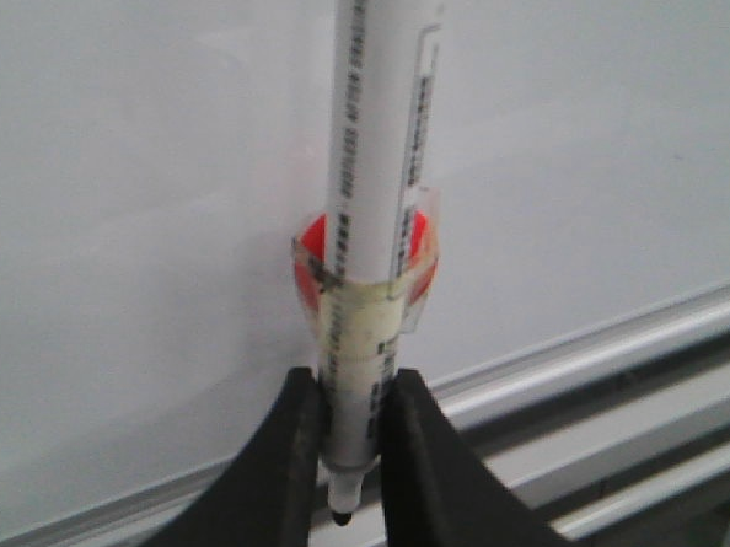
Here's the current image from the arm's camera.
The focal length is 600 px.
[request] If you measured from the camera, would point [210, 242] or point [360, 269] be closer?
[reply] point [360, 269]
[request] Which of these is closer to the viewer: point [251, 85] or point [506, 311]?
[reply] point [251, 85]
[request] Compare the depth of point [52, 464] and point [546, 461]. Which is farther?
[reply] point [546, 461]
